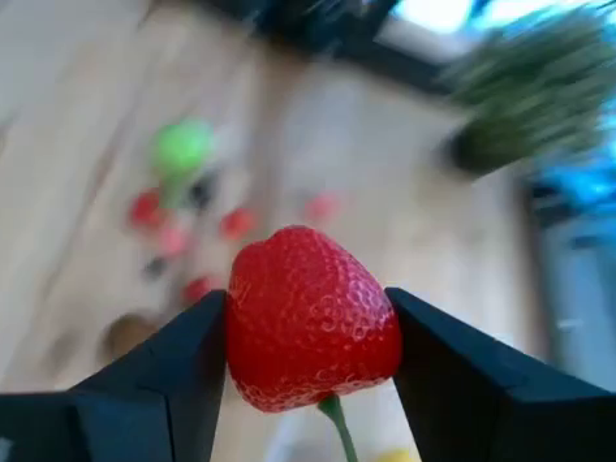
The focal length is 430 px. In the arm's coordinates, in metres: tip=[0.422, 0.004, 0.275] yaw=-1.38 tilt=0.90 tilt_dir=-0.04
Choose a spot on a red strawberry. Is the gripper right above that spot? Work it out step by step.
Red strawberry: pixel (305, 319)
Where the gripper would land: (311, 306)
Gap right in the image: about -0.009 m
Gap up in the image: about -0.010 m
Image right, in the arm's axes = (cos(yaw), sin(yaw)) = (cos(-1.38), sin(-1.38)) = (0.190, -0.982)
Image up, in the arm's axes = (-sin(yaw), cos(yaw)) = (0.982, 0.190)
Move = gap right * image right + gap up * image up = -0.009 * (0.190, -0.982) + (-0.010) * (0.982, 0.190) = (-0.012, 0.007) m
Target = tip + move = (0.422, 0.004) + (-0.012, 0.007) = (0.410, 0.011) m
Length of the move = sqrt((-0.012)^2 + 0.007^2) = 0.014 m
Lined up (within 0.02 m)? 0.014 < 0.02, so yes
